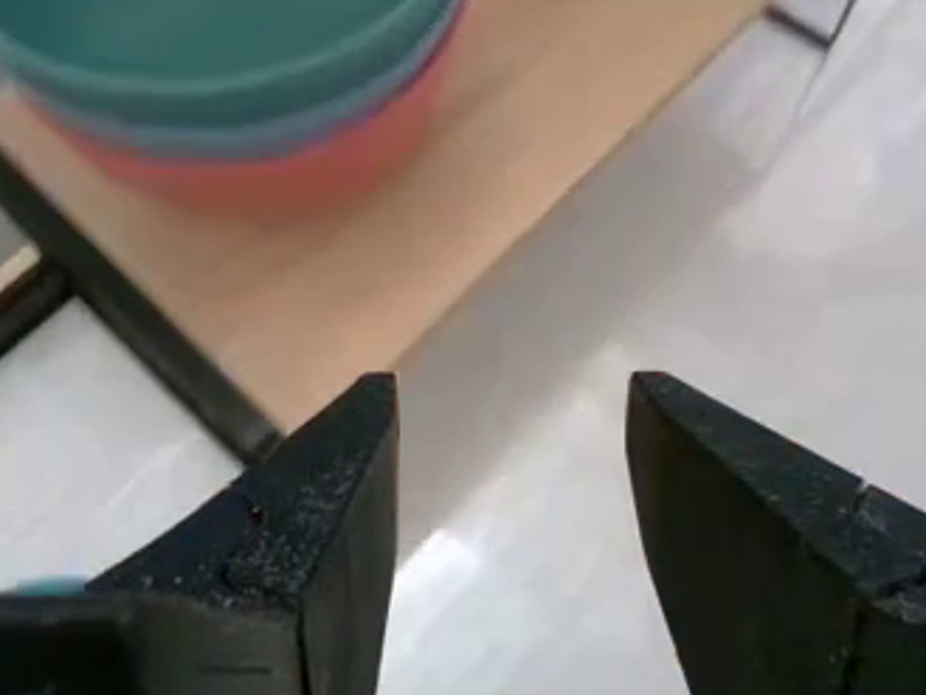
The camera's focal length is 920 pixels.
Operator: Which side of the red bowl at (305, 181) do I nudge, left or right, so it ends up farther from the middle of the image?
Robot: Right
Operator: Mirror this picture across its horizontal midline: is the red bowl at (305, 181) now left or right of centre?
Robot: Left
